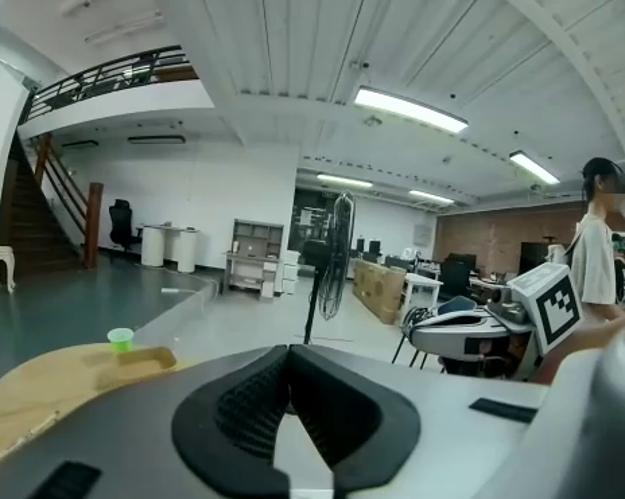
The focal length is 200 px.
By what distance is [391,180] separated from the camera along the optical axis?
4586 mm

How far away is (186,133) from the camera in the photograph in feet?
10.240

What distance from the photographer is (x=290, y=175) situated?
361.0cm

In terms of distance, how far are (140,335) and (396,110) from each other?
9.858 ft

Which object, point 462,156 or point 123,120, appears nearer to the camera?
point 123,120

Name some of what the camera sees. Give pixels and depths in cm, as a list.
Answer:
- container (147, 359): 42.1 cm

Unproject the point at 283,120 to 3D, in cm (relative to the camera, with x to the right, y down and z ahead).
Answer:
(-39.6, -198.9, 277.9)

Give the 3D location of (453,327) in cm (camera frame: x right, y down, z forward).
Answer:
(14.8, 8.0, 18.7)

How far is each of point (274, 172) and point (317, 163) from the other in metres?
1.251

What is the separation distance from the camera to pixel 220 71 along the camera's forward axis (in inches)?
60.83

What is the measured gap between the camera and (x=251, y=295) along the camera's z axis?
341.1cm

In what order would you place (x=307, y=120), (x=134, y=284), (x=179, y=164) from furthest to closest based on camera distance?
(x=179, y=164) → (x=307, y=120) → (x=134, y=284)

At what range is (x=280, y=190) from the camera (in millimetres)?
3603

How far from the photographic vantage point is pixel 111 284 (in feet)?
5.538

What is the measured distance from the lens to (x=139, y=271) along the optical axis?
2.433 metres

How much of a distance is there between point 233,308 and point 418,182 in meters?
4.911

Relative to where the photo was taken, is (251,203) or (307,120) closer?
(307,120)

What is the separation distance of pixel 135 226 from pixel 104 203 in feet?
3.216
